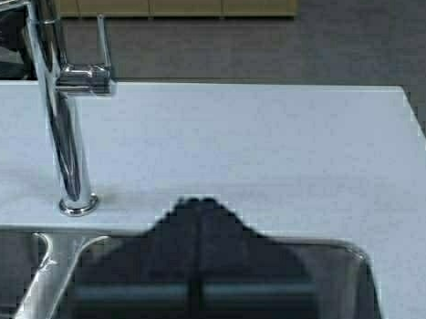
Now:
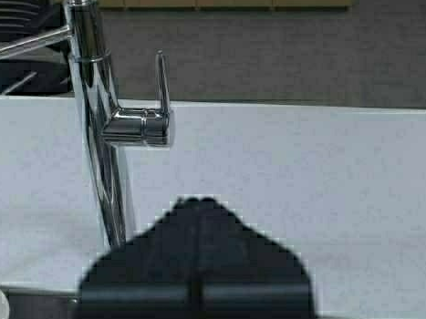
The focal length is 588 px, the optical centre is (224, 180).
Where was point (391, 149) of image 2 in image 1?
[309, 116]
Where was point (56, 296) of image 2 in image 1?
[19, 231]
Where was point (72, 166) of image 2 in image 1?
[32, 133]
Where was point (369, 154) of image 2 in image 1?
[290, 120]
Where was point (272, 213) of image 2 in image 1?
[205, 165]
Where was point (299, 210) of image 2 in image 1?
[228, 162]
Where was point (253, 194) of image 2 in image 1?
[189, 152]
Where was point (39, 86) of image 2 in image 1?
out of view
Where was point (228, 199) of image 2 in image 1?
[168, 155]
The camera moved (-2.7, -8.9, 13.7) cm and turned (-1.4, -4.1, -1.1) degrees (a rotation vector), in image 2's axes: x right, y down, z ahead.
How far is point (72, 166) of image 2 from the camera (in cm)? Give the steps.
Match in image 1: (32, 133)
Lens distortion: small
Corrected for the turn = (32, 133) rotated by (1.4, 4.1, 1.1) degrees = (78, 116)
Parallax in y = 116 - 166 = -50 px
Pixels from centre = 116 - 180 = -64 px
Depth = (focal length * move down - pixels from centre * move ahead) / parallax = (588 * (-8.9) - (-64) * 13.7) / (-50) = (-5233.2 - (-876.8)) / (-50) = -4356.4 / (-50) = 87.1 cm
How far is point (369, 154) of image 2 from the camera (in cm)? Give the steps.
Match in image 1: (290, 120)
Lens distortion: small
Corrected for the turn = (290, 120) rotated by (1.4, 4.1, 1.1) degrees = (335, 106)
Parallax in y = 106 - 154 = -48 px
Pixels from centre = 106 - 180 = -74 px
Depth = (focal length * move down - pixels from centre * move ahead) / parallax = (588 * (-8.9) - (-74) * 13.7) / (-48) = (-5233.2 - (-1013.8)) / (-48) = -4219.4 / (-48) = 87.9 cm
